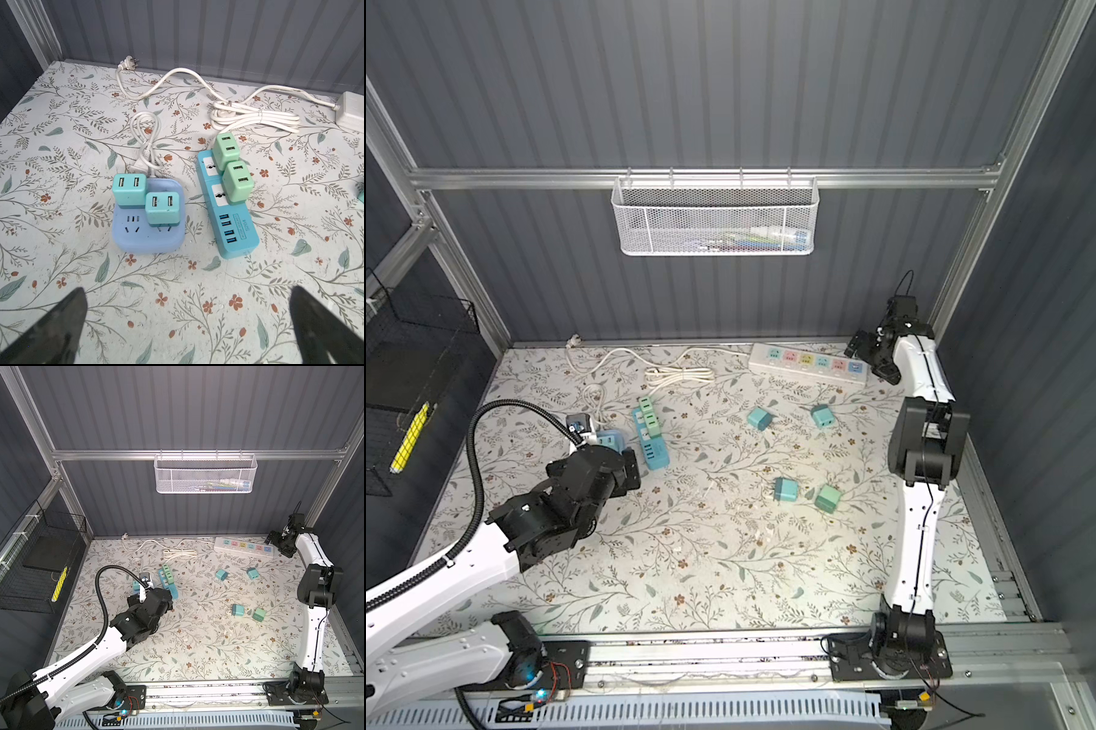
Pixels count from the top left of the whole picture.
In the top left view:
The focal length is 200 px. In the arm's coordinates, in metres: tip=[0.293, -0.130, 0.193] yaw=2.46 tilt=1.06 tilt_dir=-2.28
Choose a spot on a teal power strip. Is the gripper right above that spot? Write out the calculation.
Teal power strip: pixel (229, 226)
Going straight down, the gripper lands at: (178, 319)
Gap right in the image ≈ 0.067 m
Gap up in the image ≈ 0.097 m
Image right, in the arm's axes = (cos(yaw), sin(yaw)) = (cos(2.46), sin(2.46)) = (-0.777, 0.630)
Image up, in the arm's axes = (-sin(yaw), cos(yaw)) = (-0.630, -0.777)
Move = gap right × image right + gap up × image up = 0.067 × (-0.777, 0.630) + 0.097 × (-0.630, -0.777) = (-0.113, -0.033) m
Goal = tip + move = (0.293, -0.130) + (-0.113, -0.033) = (0.180, -0.163) m
Distance to move = √((-0.113)² + (-0.033)²) = 0.118 m
Lined up (within 0.02 m)? 0.118 ≥ 0.02, so no
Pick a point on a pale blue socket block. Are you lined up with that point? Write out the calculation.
Pale blue socket block: pixel (148, 239)
Going straight down, the gripper lands at: (178, 319)
Gap right in the image ≈ -0.040 m
Gap up in the image ≈ 0.080 m
Image right, in the arm's axes = (cos(yaw), sin(yaw)) = (cos(2.46), sin(2.46)) = (-0.777, 0.630)
Image up, in the arm's axes = (-sin(yaw), cos(yaw)) = (-0.630, -0.777)
Move = gap right × image right + gap up × image up = -0.040 × (-0.777, 0.630) + 0.080 × (-0.630, -0.777) = (-0.019, -0.087) m
Goal = tip + move = (0.293, -0.130) + (-0.019, -0.087) = (0.274, -0.217) m
Distance to move = √((-0.019)² + (-0.087)²) = 0.089 m
Lined up (within 0.02 m)? 0.089 ≥ 0.02, so no
